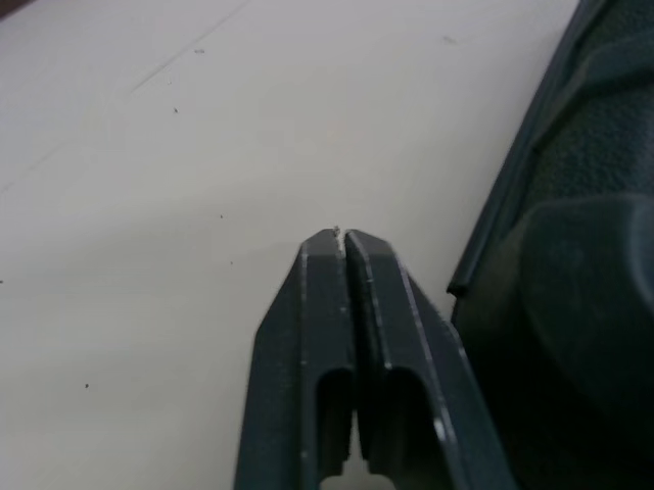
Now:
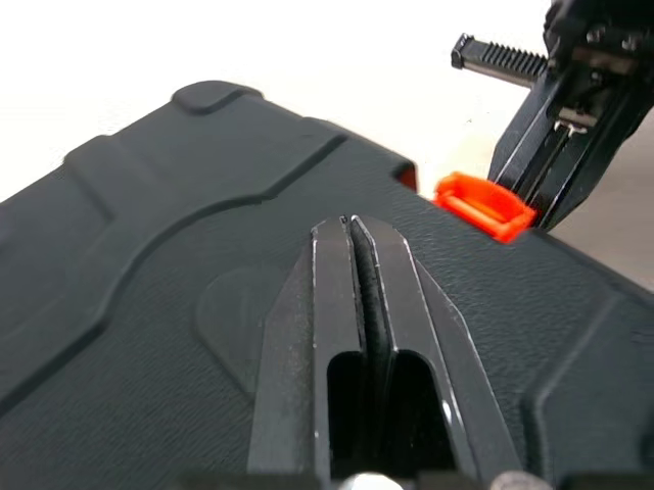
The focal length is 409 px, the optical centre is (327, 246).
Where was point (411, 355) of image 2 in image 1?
on the gripper
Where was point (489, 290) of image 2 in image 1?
moved
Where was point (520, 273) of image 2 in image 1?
moved
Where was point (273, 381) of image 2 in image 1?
on the gripper
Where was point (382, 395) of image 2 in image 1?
on the gripper
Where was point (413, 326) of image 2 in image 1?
on the gripper
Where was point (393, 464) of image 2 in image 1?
on the gripper
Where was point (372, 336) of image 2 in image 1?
on the gripper
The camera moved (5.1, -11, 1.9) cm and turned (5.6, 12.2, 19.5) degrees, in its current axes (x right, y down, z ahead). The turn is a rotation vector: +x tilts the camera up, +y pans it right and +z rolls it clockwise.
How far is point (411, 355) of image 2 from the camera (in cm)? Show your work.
Match in image 1: it moves with the camera, so can't triangulate
Depth ≈ 5.9 cm
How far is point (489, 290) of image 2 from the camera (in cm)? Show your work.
Match in image 1: it moved, so can't triangulate
Depth ≈ 11.1 cm
